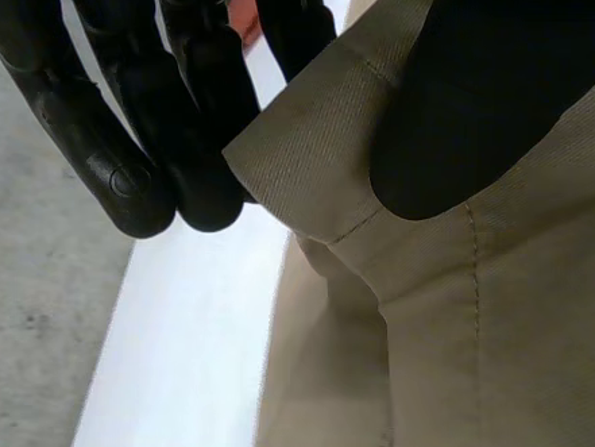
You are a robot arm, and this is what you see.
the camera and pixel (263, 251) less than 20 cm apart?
No.
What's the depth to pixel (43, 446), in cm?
46.1
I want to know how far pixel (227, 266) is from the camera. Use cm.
32.4
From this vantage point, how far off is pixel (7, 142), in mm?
608
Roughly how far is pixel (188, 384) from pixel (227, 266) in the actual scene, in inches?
2.9
